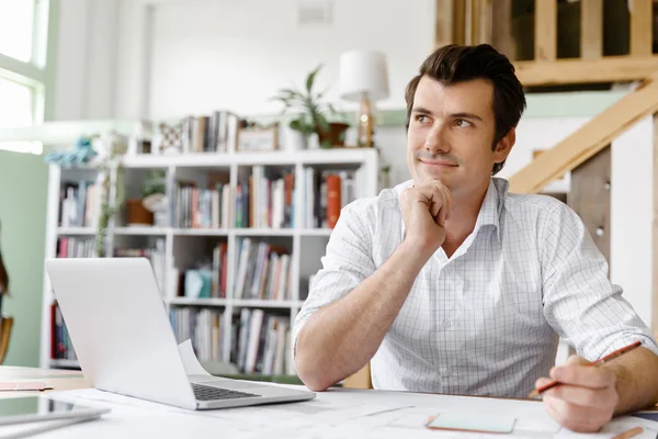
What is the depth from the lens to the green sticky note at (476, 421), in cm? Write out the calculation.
Opposite edges: (429, 419), (514, 424)
Physical span parallel to the image plane ≈ 10.9 cm
Span in the image = √((514 - 429)² + (424 - 419)²) = 85 px
Focal length ≈ 680 px
Depth = focal length × physical span / span in the image = 680 × 10.9 / 85 = 87.2 cm
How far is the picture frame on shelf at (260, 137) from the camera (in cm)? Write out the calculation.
Opposite edges: (236, 138), (278, 136)
Physical span parallel to the image plane ≈ 24.0 cm
Span in the image = √((278 - 236)² + (138 - 136)²) = 42 px
Depth = focal length × physical span / span in the image = 680 × 24.0 / 42 = 388.6 cm
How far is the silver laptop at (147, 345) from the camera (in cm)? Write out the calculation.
Opposite edges: (46, 261), (313, 397)
Physical span parallel to the image plane ≈ 43.5 cm
Span in the image = √((313 - 46)² + (397 - 261)²) = 300 px
Depth = focal length × physical span / span in the image = 680 × 43.5 / 300 = 98.6 cm
